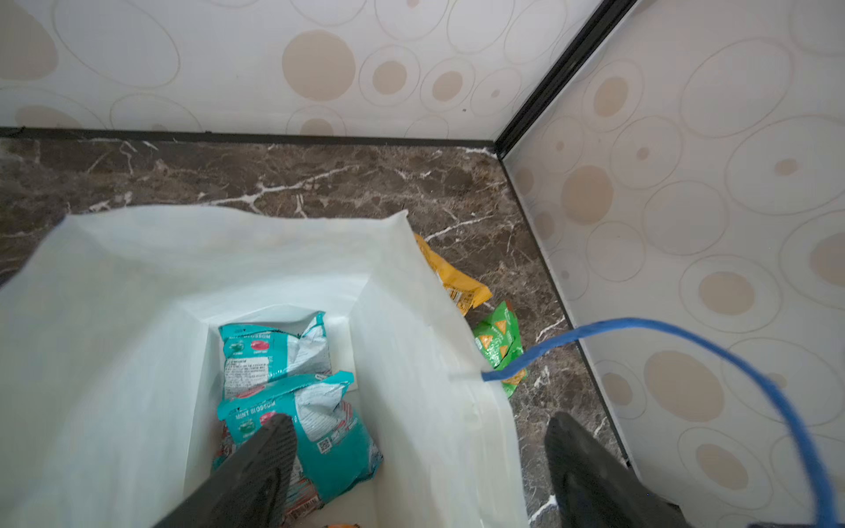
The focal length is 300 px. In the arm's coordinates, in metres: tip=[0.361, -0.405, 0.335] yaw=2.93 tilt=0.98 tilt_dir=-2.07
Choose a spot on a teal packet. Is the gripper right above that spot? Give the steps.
Teal packet: pixel (339, 455)
Going straight down, the gripper lands at: (322, 425)
Gap right in the image ≈ 0.022 m
Gap up in the image ≈ -0.027 m
Image right, in the arm's axes = (cos(yaw), sin(yaw)) = (cos(2.93), sin(2.93)) = (-0.978, 0.210)
Image up, in the arm's axes = (-sin(yaw), cos(yaw)) = (-0.210, -0.978)
Move = gap right × image right + gap up × image up = 0.022 × (-0.978, 0.210) + (-0.027) × (-0.210, -0.978) = (-0.016, 0.031) m
New position = tip + move = (0.361, -0.405) + (-0.016, 0.031) = (0.345, -0.374) m
Distance to move = √((-0.016)² + 0.031²) = 0.035 m
Lined up (within 0.02 m)? 0.035 ≥ 0.02, so no
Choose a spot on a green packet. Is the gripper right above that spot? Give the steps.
Green packet: pixel (497, 336)
Going straight down, the gripper lands at: (322, 425)
Gap right in the image ≈ 0.219 m
Gap up in the image ≈ 0.099 m
Image right, in the arm's axes = (cos(yaw), sin(yaw)) = (cos(2.93), sin(2.93)) = (-0.978, 0.210)
Image up, in the arm's axes = (-sin(yaw), cos(yaw)) = (-0.210, -0.978)
Move = gap right × image right + gap up × image up = 0.219 × (-0.978, 0.210) + 0.099 × (-0.210, -0.978) = (-0.235, -0.051) m
New position = tip + move = (0.361, -0.405) + (-0.235, -0.051) = (0.126, -0.456) m
Distance to move = √((-0.235)² + (-0.051)²) = 0.240 m
Lined up (within 0.02 m)? 0.240 ≥ 0.02, so no
